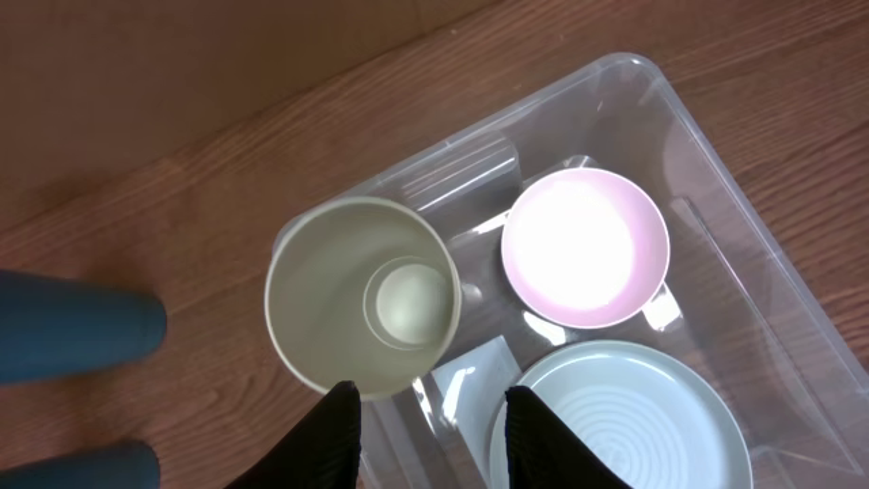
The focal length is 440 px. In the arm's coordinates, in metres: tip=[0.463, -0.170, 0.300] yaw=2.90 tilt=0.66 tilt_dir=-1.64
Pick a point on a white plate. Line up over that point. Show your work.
White plate: at (644, 412)
Where the gripper would land: (480, 348)
Offset right in the picture ≈ 0.130 m
Offset up in the picture ≈ -0.047 m
Picture right, in the arm's axes = (cos(yaw), sin(yaw)) = (cos(2.90), sin(2.90)) = (-0.971, 0.239)
Picture up, in the arm's axes = (-sin(yaw), cos(yaw)) = (-0.239, -0.971)
Move = offset right × picture right + offset up × picture up = 0.130 × (-0.971, 0.239) + (-0.047) × (-0.239, -0.971) = (-0.115, 0.077) m
Target = tip + move = (0.463, -0.170) + (-0.115, 0.077) = (0.348, -0.093) m
Length of the move = √((-0.115)² + 0.077²) = 0.138 m
Lined up already (within 0.02 m)? 0.138 ≥ 0.02, so no
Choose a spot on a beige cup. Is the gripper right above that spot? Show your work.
Beige cup: at (363, 291)
Where the gripper would land: (480, 348)
Offset right in the picture ≈ -0.084 m
Offset up in the picture ≈ 0.043 m
Picture right, in the arm's axes = (cos(yaw), sin(yaw)) = (cos(2.90), sin(2.90)) = (-0.971, 0.239)
Picture up, in the arm's axes = (-sin(yaw), cos(yaw)) = (-0.239, -0.971)
Move = offset right × picture right + offset up × picture up = -0.084 × (-0.971, 0.239) + 0.043 × (-0.239, -0.971) = (0.071, -0.062) m
Target = tip + move = (0.463, -0.170) + (0.071, -0.062) = (0.534, -0.232) m
Length of the move = √(0.071² + (-0.062)²) = 0.094 m
Lined up (within 0.02 m)? 0.094 ≥ 0.02, so no
